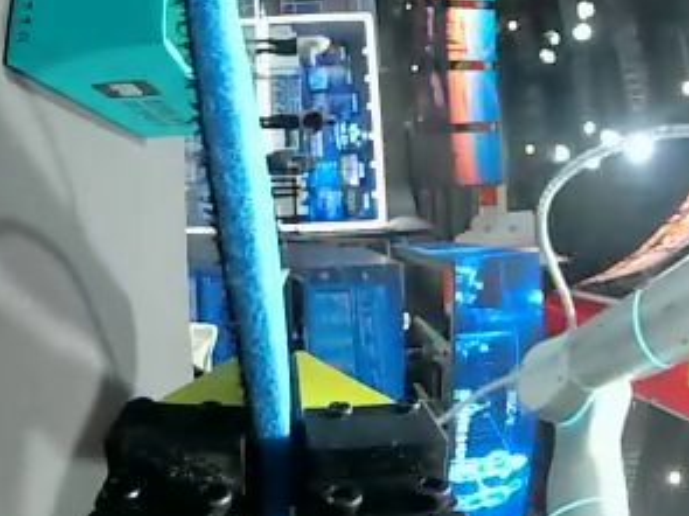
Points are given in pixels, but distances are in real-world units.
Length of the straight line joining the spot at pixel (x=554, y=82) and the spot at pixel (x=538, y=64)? Close to 0.44 m.
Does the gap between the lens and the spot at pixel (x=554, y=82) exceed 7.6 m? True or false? false
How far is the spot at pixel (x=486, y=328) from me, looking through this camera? I'd say 2.62 m.
